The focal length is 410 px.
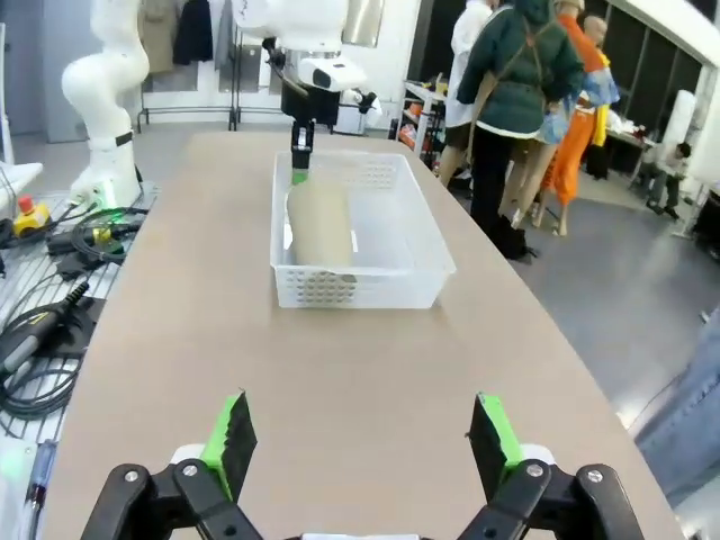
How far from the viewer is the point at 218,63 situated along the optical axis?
3.24 meters

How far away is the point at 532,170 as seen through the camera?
218.7 cm

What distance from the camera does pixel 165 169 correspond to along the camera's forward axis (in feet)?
8.49

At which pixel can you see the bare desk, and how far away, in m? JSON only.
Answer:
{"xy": [336, 360], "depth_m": 0.426}

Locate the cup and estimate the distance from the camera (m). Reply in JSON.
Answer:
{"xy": [322, 221], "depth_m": 0.486}

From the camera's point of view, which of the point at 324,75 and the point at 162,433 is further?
the point at 324,75

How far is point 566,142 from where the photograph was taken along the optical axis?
8.088ft

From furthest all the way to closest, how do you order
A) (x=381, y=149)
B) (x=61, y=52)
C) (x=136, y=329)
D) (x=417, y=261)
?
(x=61, y=52)
(x=381, y=149)
(x=417, y=261)
(x=136, y=329)

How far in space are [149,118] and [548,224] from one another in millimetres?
3793

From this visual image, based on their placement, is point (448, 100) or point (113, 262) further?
point (448, 100)

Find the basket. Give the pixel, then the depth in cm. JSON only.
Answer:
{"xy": [361, 288], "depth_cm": 46.5}

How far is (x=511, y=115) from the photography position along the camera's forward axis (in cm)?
174.9

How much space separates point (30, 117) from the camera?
2.98 metres

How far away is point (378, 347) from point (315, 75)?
1.158ft

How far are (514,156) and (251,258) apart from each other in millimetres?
2079

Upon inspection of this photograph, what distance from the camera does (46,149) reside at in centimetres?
284.3

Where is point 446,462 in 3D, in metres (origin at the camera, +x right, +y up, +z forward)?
(0.076, -0.162, 0.341)

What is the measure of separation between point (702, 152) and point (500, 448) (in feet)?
20.45

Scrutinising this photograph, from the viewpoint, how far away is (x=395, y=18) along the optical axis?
3298 mm

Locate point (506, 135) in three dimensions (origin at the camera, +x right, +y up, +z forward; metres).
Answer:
(0.705, 0.720, 1.813)
